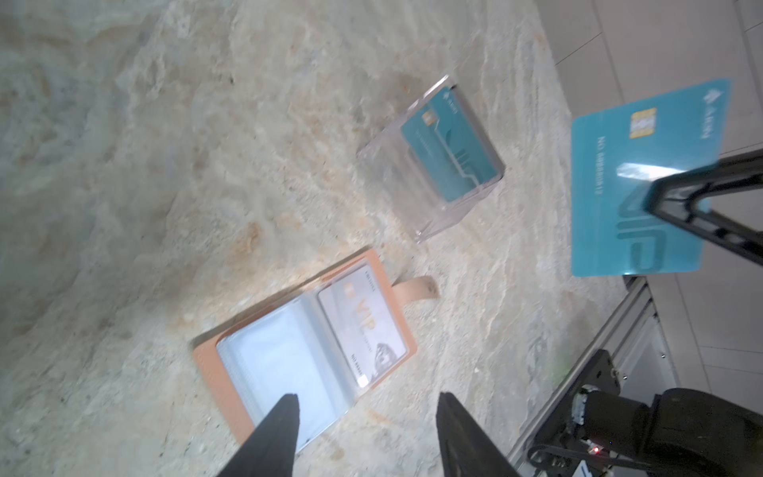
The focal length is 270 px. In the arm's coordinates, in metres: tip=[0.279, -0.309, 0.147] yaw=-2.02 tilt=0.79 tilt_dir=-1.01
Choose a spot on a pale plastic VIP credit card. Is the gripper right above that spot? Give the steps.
Pale plastic VIP credit card: pixel (353, 302)
Spot straight below the gripper: (293, 348)
Gap right in the picture ~ 0.050 m
Gap up in the picture ~ 0.032 m
Picture right, in the arm's axes = (cos(yaw), sin(yaw)) = (cos(-2.02), sin(-2.02)) = (-0.434, -0.901)
Picture up, in the arm's axes = (-sin(yaw), cos(yaw)) = (0.901, -0.434)
Move = gap right * picture right + gap up * picture up = 0.050 * (-0.434, -0.901) + 0.032 * (0.901, -0.434) = (0.007, -0.059) m
New position = tip + move = (0.279, -0.309) + (0.007, -0.059) = (0.286, -0.368) m
Distance to move = sqrt(0.007**2 + (-0.059)**2) = 0.059 m
Lined up (within 0.02 m)? 0.059 >= 0.02, so no
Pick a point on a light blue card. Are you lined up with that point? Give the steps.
Light blue card: pixel (647, 140)
Spot straight below the gripper: (293, 348)
Gap right in the picture ~ 0.149 m
Gap up in the picture ~ 0.113 m
Picture right, in the arm's axes = (cos(yaw), sin(yaw)) = (cos(-2.02), sin(-2.02)) = (-0.434, -0.901)
Picture up, in the arm's axes = (-sin(yaw), cos(yaw)) = (0.901, -0.434)
Move = gap right * picture right + gap up * picture up = 0.149 * (-0.434, -0.901) + 0.113 * (0.901, -0.434) = (0.037, -0.183) m
New position = tip + move = (0.279, -0.309) + (0.037, -0.183) = (0.316, -0.492) m
Distance to move = sqrt(0.037**2 + (-0.183)**2) = 0.187 m
Lined up (within 0.02 m)? 0.187 >= 0.02, so no
